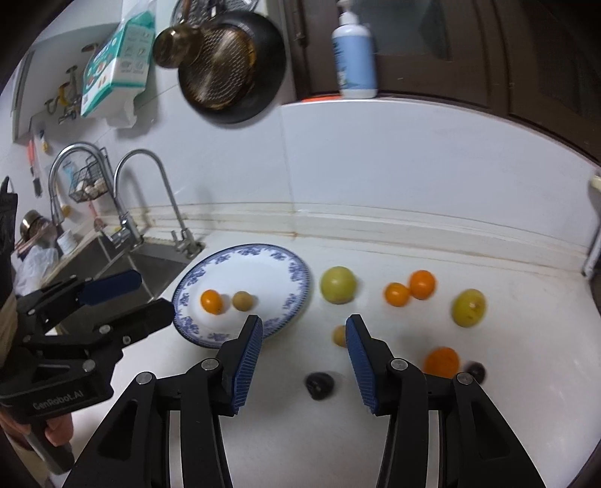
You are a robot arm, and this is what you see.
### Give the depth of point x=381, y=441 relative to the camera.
156 mm

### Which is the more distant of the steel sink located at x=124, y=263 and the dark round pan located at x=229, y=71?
the steel sink

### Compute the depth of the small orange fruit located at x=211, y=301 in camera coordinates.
295 mm

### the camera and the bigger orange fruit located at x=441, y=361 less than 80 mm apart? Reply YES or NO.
NO

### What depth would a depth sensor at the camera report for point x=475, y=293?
222 mm

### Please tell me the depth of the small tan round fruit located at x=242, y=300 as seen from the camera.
298 mm

